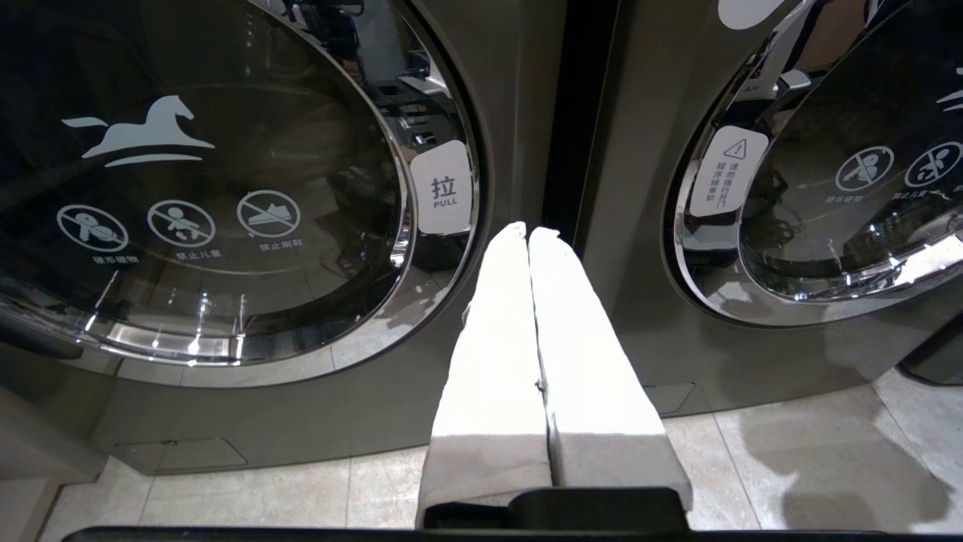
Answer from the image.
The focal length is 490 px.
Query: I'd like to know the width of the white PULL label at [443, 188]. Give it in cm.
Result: 5.0 cm
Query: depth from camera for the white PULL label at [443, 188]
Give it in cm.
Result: 44.2 cm
